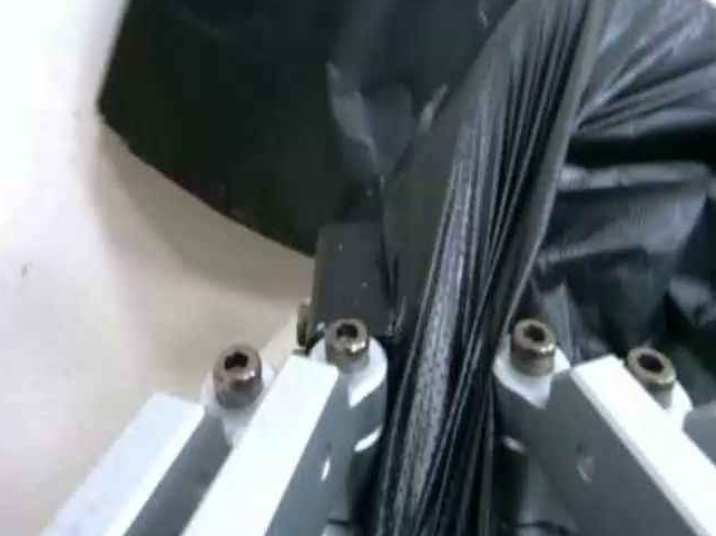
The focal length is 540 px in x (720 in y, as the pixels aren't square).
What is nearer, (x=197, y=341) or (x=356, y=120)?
(x=356, y=120)

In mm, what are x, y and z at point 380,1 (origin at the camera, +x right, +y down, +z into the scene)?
(15, -141, 373)

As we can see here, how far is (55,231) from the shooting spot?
409 mm

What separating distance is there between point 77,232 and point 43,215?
2.5cm

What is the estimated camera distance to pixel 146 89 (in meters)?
0.36

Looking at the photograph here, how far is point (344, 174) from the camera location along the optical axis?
409 millimetres

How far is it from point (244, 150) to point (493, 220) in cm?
29.1

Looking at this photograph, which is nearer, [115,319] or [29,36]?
[29,36]

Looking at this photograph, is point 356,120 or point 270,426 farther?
point 356,120

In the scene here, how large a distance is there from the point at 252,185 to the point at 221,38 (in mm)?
79

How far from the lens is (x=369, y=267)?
0.12 m

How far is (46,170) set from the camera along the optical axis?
1.277 ft

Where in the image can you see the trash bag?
(450, 259)

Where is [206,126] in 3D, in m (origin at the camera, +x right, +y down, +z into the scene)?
(-0.105, -0.074, 0.371)

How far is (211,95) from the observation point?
366 mm

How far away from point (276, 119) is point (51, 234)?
187mm

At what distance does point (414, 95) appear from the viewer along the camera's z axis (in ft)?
1.36

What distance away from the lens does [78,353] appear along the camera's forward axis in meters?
0.45
